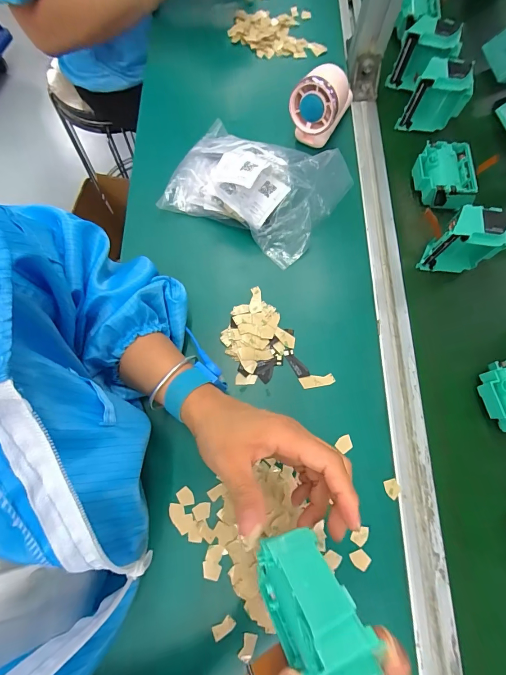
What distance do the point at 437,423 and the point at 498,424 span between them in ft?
0.18

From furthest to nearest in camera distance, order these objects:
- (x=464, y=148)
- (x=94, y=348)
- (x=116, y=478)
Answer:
(x=464, y=148), (x=94, y=348), (x=116, y=478)

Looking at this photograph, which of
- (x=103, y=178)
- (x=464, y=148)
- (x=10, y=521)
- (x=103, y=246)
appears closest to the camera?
(x=10, y=521)

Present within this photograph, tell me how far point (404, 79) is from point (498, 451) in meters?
0.53

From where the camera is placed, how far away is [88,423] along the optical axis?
207 millimetres

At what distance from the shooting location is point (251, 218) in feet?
1.28

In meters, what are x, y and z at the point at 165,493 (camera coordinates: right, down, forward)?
(-0.084, 0.151, 0.328)

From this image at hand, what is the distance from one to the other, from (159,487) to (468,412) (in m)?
0.33

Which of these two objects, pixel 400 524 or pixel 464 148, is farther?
pixel 464 148

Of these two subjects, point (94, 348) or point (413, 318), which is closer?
point (94, 348)

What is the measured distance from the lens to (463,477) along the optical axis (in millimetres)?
358

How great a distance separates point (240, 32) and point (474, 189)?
42.0 cm

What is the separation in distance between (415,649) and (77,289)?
42.6cm

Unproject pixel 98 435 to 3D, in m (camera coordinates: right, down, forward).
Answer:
(-0.095, 0.060, 0.209)

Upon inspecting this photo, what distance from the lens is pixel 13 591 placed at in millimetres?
181

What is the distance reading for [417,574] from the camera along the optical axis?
310 mm

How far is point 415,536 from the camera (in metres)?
0.32

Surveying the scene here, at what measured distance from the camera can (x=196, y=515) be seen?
1.058ft

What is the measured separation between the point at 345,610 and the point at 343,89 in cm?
50.8

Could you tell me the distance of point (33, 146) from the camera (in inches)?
58.55

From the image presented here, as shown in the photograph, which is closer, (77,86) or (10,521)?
(10,521)

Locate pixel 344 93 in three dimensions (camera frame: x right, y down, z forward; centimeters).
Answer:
(11.4, -30.5, 42.3)

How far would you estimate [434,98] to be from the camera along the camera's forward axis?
0.45 m
